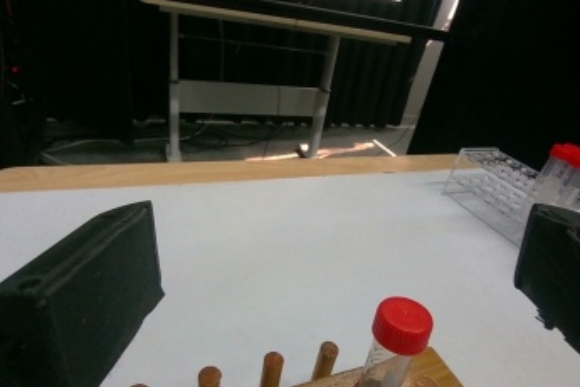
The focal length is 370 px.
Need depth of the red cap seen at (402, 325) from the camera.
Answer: 13.1 centimeters
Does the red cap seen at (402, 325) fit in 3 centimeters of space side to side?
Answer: yes
